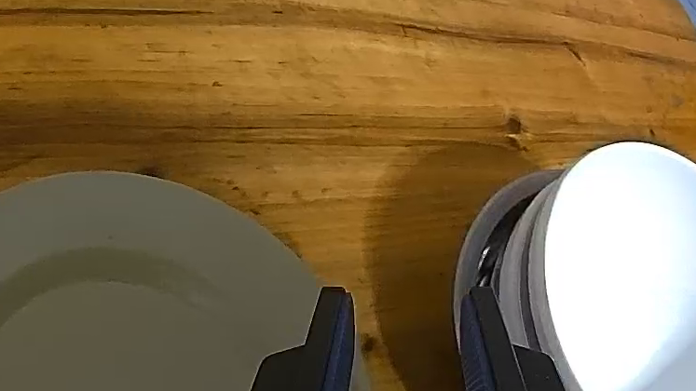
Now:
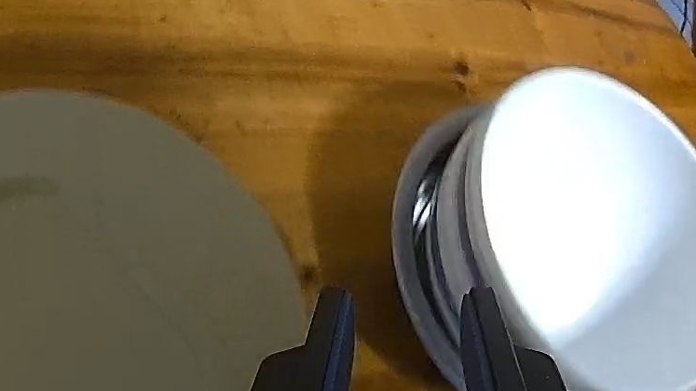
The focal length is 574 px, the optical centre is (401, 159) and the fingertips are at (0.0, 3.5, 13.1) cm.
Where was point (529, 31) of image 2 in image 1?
[580, 81]
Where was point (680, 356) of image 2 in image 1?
out of view
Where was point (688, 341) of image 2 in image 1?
out of view
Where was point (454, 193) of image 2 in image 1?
[518, 262]
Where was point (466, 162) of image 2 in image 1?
[531, 233]
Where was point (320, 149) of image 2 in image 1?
[378, 217]
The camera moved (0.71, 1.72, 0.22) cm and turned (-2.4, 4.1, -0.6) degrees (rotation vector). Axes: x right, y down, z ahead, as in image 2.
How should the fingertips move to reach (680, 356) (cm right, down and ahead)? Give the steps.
Same point in image 1: out of view, so can't triangulate
Depth ≈ 15.4 cm
Right of the camera ≈ 8.6 cm
Down from the camera ≈ 6.0 cm
From the fingertips = (right, down, depth) - fingertips = (8.6, 6.0, 15.4) - (0.0, 3.5, 13.1) = (8.6, 2.5, 2.3) cm
Would closing now pinch that exact spot? no
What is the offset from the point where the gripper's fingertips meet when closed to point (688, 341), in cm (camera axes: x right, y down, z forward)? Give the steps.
Same point in image 1: out of view, so can't triangulate
Depth ≈ 15.9 cm
Right of the camera ≈ 9.1 cm
Down from the camera ≈ 5.8 cm
From the fingertips = (right, down, depth) - fingertips = (9.1, 5.8, 15.9) - (0.0, 3.5, 13.1) = (9.1, 2.3, 2.8) cm
Would closing now pinch that exact spot? no
